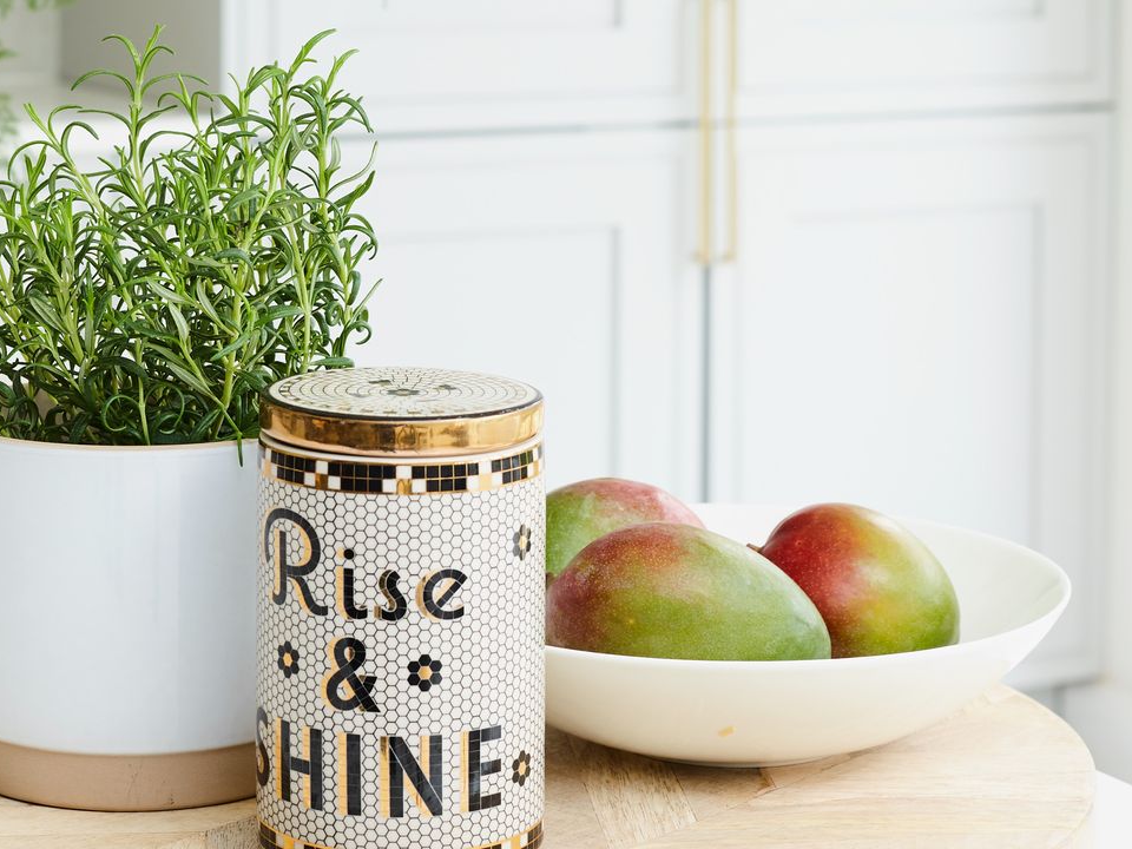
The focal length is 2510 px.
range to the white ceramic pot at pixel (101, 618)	114.7 centimetres
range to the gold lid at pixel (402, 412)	105.4 centimetres
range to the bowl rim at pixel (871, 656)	119.2 centimetres
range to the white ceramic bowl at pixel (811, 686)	115.3 centimetres
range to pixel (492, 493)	106.6 centimetres
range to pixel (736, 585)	116.2 centimetres
